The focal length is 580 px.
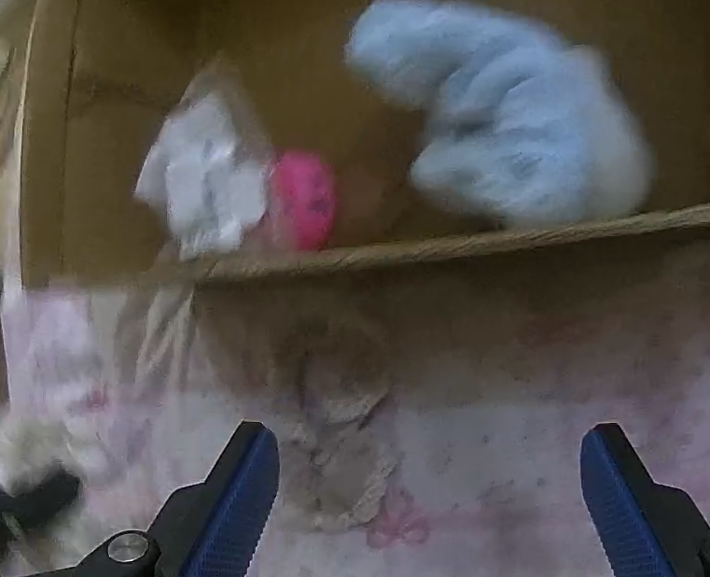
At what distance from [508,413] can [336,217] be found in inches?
4.21

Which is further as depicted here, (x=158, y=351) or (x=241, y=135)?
(x=158, y=351)

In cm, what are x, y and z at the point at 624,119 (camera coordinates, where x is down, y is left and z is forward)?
(-5.3, -8.3, 15.9)

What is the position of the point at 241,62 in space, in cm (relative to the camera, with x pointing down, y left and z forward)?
(-11.6, 6.2, 27.8)

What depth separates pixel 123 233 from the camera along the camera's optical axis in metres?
0.257

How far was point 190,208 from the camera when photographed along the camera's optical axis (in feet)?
0.670

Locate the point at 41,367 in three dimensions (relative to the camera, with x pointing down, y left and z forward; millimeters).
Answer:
(51, 208, 336)

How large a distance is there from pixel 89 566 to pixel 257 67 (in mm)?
250

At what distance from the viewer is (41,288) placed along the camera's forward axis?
21.1cm

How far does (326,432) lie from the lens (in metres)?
0.209

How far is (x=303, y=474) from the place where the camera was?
0.206 metres

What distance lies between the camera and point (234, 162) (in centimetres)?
20.0

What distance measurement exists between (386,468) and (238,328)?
9.7 centimetres

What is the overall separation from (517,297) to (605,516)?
0.340 feet

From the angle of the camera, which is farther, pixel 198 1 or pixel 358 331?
pixel 198 1

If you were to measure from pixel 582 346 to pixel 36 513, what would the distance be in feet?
0.659

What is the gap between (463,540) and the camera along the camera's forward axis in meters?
0.173

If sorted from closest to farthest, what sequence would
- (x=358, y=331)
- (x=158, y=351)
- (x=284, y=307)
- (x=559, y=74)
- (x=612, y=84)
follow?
(x=559, y=74)
(x=612, y=84)
(x=358, y=331)
(x=284, y=307)
(x=158, y=351)

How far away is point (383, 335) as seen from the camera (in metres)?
0.212

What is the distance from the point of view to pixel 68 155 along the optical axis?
0.762ft

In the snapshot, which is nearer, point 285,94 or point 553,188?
point 553,188

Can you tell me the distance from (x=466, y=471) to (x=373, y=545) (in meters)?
0.044

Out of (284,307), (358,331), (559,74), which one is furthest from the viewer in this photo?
(284,307)
